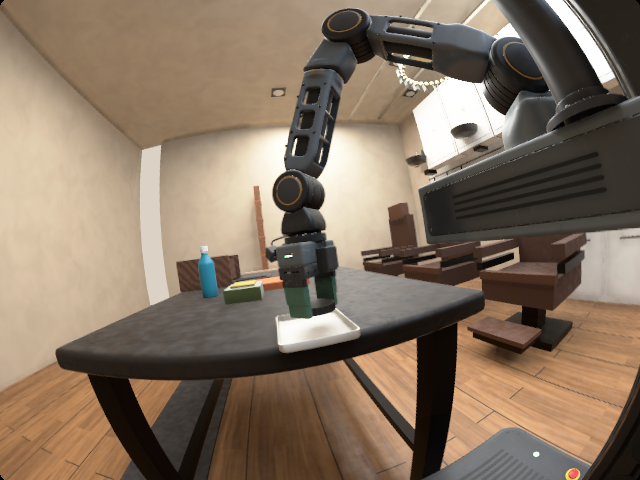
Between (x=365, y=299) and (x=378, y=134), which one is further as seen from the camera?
(x=378, y=134)

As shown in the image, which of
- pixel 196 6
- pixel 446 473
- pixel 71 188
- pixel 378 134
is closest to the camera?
pixel 446 473

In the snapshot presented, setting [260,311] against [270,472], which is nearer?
[260,311]

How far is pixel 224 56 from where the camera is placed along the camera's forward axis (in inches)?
94.08

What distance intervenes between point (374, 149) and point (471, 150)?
2.538 metres

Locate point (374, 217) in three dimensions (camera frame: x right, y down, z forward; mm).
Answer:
(1158, -478, 4983)

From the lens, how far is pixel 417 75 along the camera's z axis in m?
3.130

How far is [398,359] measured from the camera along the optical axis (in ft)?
5.145

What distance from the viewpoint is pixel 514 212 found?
6.28 inches

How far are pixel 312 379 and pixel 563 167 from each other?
1.736 m

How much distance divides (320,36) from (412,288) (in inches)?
130.17

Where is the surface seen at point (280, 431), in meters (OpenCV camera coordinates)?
(-0.203, 0.983, 0.943)

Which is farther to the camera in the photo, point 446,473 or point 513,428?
point 513,428

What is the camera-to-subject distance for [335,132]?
492.2cm

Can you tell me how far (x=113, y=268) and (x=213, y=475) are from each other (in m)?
3.867

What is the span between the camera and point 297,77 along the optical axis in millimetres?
3199

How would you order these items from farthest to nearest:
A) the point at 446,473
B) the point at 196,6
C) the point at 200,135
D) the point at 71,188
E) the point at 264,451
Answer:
the point at 200,135, the point at 71,188, the point at 196,6, the point at 264,451, the point at 446,473

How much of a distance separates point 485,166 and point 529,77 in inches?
8.30

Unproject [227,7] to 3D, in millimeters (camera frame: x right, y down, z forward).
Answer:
(-1012, -2543, 1587)

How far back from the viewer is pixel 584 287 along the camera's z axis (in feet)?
4.091

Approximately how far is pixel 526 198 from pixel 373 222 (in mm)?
4934

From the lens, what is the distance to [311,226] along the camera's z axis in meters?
0.361

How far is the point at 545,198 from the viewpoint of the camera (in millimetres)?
125
